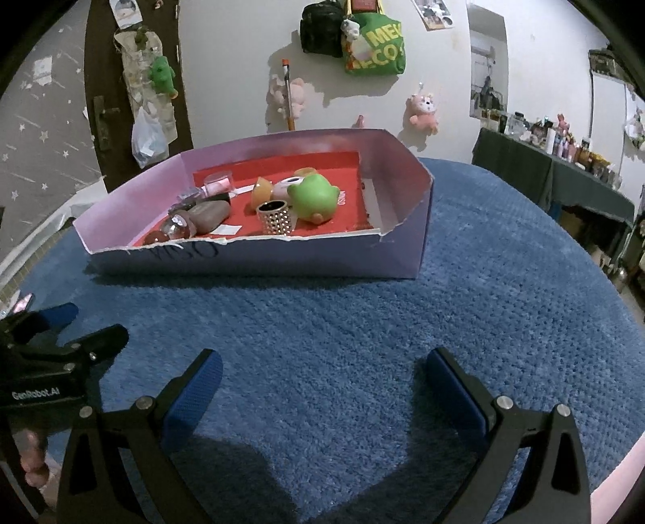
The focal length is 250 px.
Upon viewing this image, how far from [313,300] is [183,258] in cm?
9.5

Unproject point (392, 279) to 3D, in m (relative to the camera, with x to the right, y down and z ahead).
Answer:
(0.045, -0.001, 0.159)

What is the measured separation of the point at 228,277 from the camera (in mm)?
171

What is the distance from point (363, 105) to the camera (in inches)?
44.64

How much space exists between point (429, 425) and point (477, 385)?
0.03 m

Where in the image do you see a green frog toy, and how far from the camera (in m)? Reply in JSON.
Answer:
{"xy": [313, 200], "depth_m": 0.197}

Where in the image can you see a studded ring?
[276, 218]

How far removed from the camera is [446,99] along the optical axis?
1.04 metres

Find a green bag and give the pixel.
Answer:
[375, 46]

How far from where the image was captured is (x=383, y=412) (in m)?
0.10

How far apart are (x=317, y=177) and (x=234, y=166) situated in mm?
187

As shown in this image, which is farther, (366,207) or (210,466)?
(366,207)

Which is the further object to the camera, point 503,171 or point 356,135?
point 503,171

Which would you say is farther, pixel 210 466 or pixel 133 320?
pixel 133 320

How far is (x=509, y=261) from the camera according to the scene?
6.47 inches

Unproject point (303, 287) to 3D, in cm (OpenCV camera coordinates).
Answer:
(-1.2, 0.5, 15.9)

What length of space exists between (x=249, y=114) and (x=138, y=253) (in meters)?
1.45

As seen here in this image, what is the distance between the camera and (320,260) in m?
0.15

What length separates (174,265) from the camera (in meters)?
0.16

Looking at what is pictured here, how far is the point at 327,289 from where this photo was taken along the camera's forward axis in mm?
156
